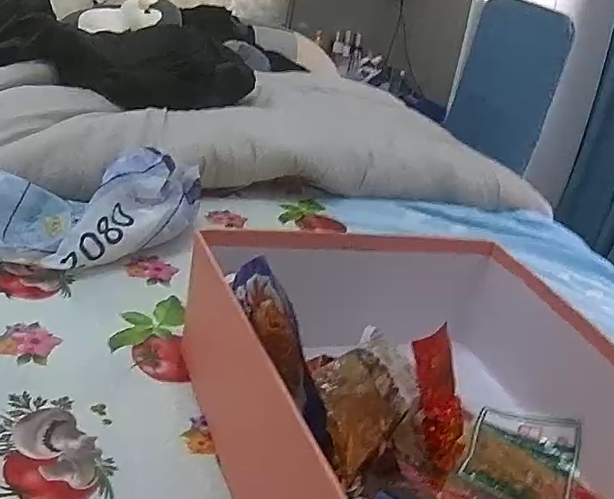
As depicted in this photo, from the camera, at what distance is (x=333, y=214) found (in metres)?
0.904

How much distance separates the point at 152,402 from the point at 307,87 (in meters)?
0.865

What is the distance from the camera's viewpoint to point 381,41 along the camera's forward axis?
2.282 m

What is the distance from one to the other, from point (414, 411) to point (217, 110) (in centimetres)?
62.1

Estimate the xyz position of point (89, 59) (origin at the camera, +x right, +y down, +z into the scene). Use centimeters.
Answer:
(-31.6, -29.6, 94.5)

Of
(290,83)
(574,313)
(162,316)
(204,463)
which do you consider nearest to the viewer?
(204,463)

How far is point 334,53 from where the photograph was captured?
7.412ft

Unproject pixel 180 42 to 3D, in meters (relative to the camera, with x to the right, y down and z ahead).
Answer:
(-0.201, -0.356, 1.078)

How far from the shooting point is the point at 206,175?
0.845m

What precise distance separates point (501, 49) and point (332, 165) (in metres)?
1.208

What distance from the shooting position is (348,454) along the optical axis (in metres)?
0.419

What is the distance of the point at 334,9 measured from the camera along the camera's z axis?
2220mm

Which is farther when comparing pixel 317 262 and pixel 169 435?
pixel 317 262

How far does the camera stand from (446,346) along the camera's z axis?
48.1 centimetres

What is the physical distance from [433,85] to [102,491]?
1.961 metres

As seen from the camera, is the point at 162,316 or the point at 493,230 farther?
the point at 493,230

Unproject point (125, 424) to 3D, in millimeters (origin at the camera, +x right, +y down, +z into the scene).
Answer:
(-132, 129, 462)

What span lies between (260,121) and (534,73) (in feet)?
3.878

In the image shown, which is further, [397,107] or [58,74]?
[397,107]

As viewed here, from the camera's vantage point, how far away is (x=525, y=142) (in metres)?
1.837

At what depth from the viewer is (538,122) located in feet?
5.892

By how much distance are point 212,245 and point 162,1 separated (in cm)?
128.8

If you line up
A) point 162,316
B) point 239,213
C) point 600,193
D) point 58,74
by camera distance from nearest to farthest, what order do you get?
1. point 162,316
2. point 239,213
3. point 58,74
4. point 600,193
